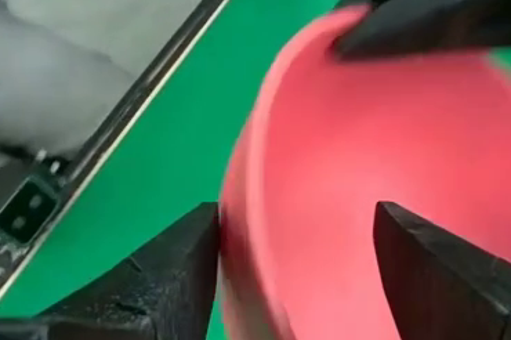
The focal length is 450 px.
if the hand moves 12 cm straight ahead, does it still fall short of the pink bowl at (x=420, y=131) no
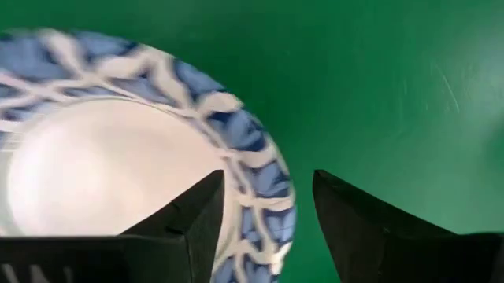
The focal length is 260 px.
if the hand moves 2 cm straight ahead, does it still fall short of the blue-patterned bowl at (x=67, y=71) no
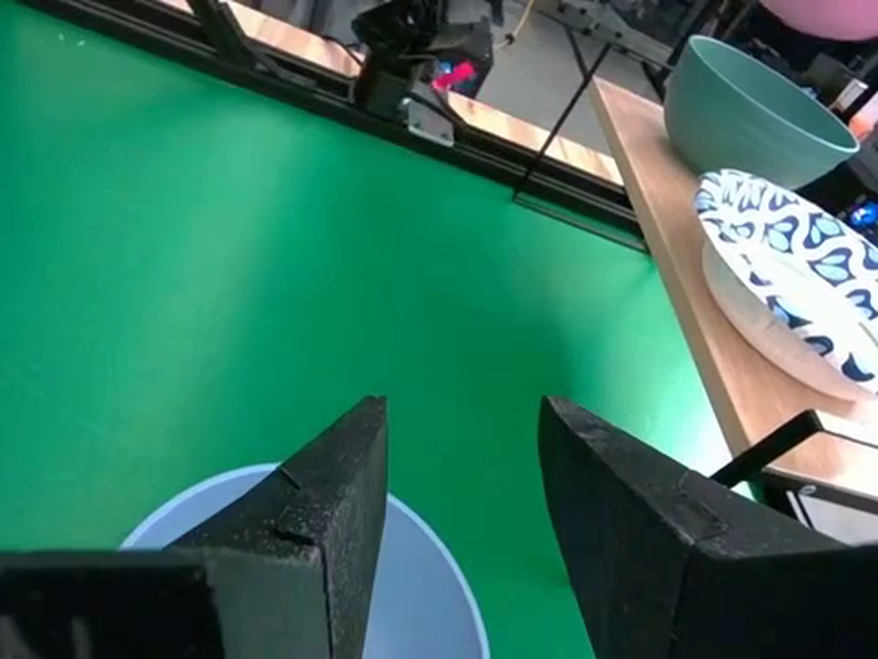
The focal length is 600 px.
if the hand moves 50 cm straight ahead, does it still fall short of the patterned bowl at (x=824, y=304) no
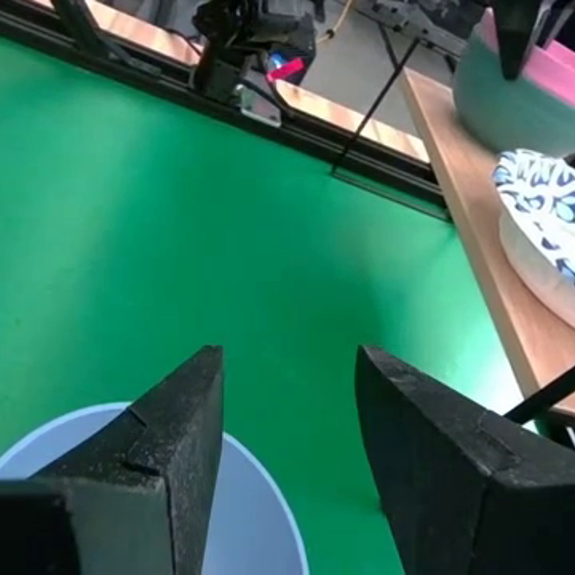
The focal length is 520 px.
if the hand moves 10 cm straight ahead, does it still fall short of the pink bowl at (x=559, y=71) yes
